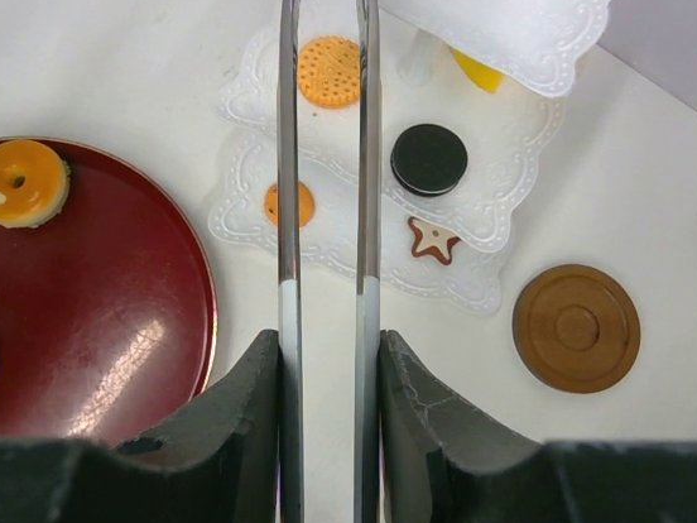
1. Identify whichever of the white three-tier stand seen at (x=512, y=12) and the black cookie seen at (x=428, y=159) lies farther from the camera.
black cookie
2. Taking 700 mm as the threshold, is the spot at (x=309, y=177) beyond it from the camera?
nope
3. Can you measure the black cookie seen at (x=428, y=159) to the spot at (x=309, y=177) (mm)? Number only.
163
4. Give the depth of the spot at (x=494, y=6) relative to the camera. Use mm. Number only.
217
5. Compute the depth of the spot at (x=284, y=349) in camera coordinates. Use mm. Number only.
131
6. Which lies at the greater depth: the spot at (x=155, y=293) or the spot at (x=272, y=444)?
spot at (x=155, y=293)
